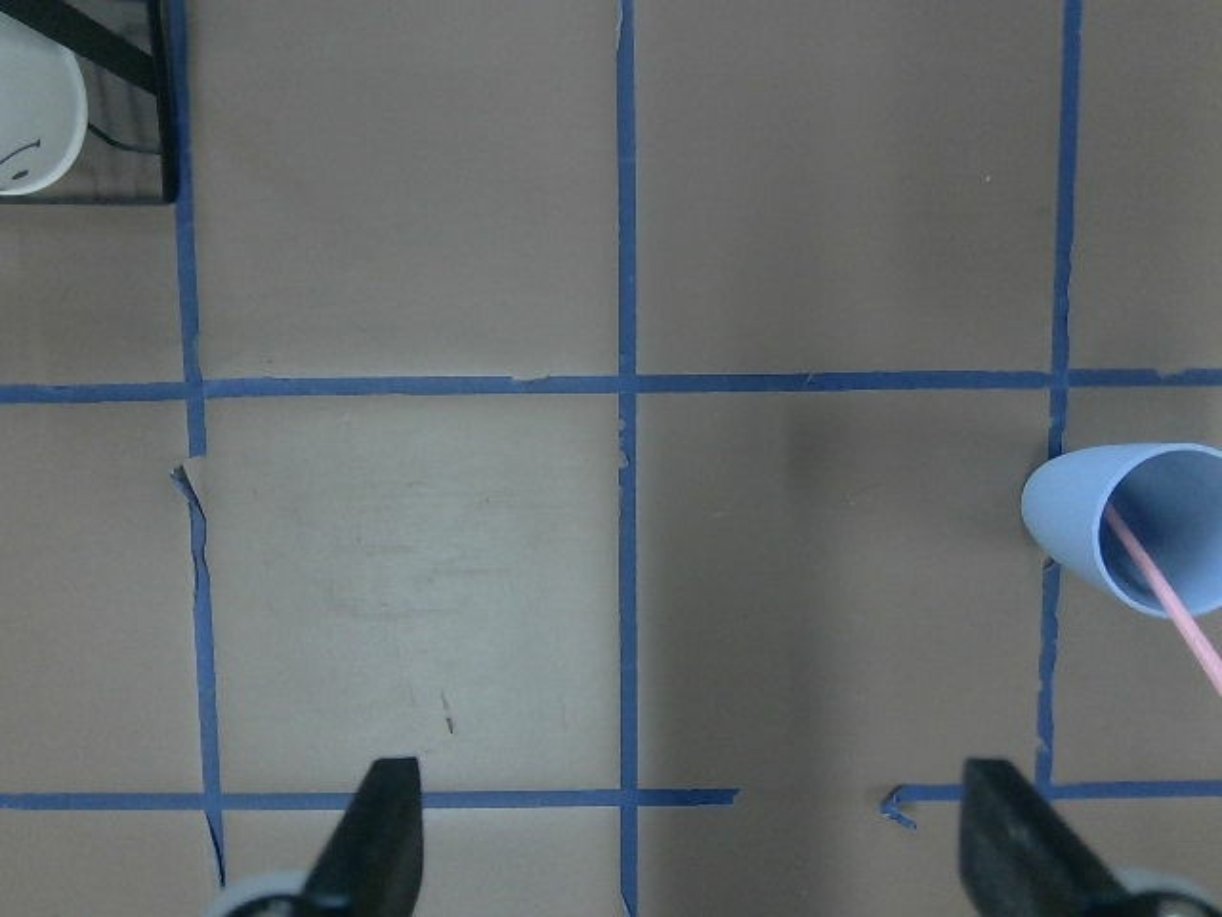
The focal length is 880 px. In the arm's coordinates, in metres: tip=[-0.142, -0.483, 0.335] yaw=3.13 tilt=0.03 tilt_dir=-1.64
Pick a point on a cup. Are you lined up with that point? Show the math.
Cup: pixel (1079, 514)
Spot straight below the gripper: (637, 515)
Offset right in the image ≈ 0.209 m
Offset up in the image ≈ 0.008 m
Image right, in the arm's axes = (cos(yaw), sin(yaw)) = (cos(3.13), sin(3.13)) = (-1.000, 0.012)
Image up, in the arm's axes = (-sin(yaw), cos(yaw)) = (-0.012, -1.000)
Move = offset right × image right + offset up × image up = 0.209 × (-1.000, 0.012) + 0.008 × (-0.012, -1.000) = (-0.209, -0.005) m
New position = tip + move = (-0.142, -0.483) + (-0.209, -0.005) = (-0.351, -0.488) m
Length of the move = √((-0.209)² + (-0.005)²) = 0.209 m
Lined up (within 0.02 m)? 0.209 ≥ 0.02, so no
